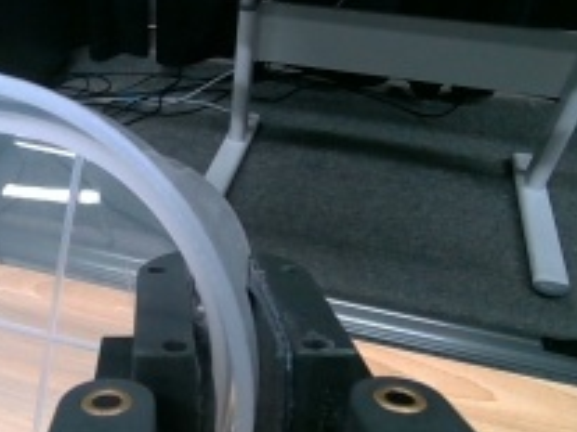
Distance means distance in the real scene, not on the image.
<question>Distance from the spot at (x=472, y=48) to the spot at (x=553, y=79)? Use a full sentence.</question>
<answer>A string stretched from the spot at (x=553, y=79) to the spot at (x=472, y=48) would measure 0.6ft.</answer>
<question>Distance from the spot at (x=310, y=143) to the spot at (x=243, y=20)? Use a full sentence.</question>
<answer>A string stretched from the spot at (x=243, y=20) to the spot at (x=310, y=143) would measure 1.4ft.</answer>
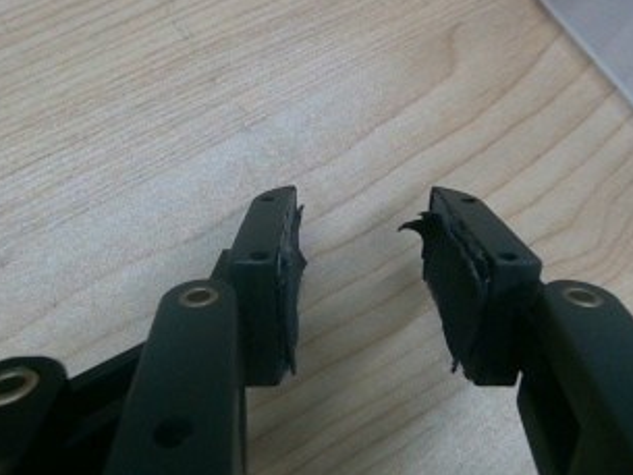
<question>Distance from the spot at (x=301, y=237) to the spot at (x=204, y=386)? Use a full sentence.</question>
<answer>A string stretched from the spot at (x=204, y=386) to the spot at (x=301, y=237) would measure 0.2ft.</answer>
<question>Distance from the spot at (x=156, y=276) to the spot at (x=468, y=7)? Use a full sentence.</question>
<answer>A string stretched from the spot at (x=468, y=7) to the spot at (x=156, y=276) would measure 0.4ft.</answer>
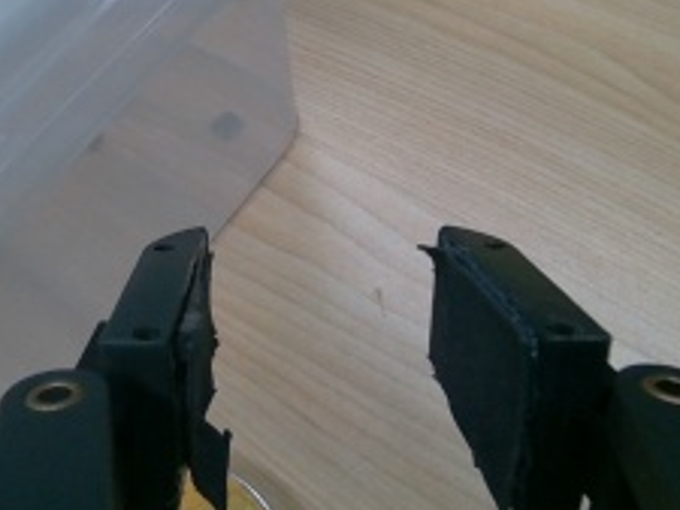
<question>Distance from the spot at (x=424, y=454) to the spot at (x=557, y=366)? Use a full sentence.</question>
<answer>A string stretched from the spot at (x=557, y=366) to the spot at (x=424, y=454) would measure 0.4ft.</answer>
<question>Distance from the spot at (x=445, y=61) to the spot at (x=385, y=360)? Use a full sentence.</question>
<answer>A string stretched from the spot at (x=385, y=360) to the spot at (x=445, y=61) would measure 0.4ft.</answer>
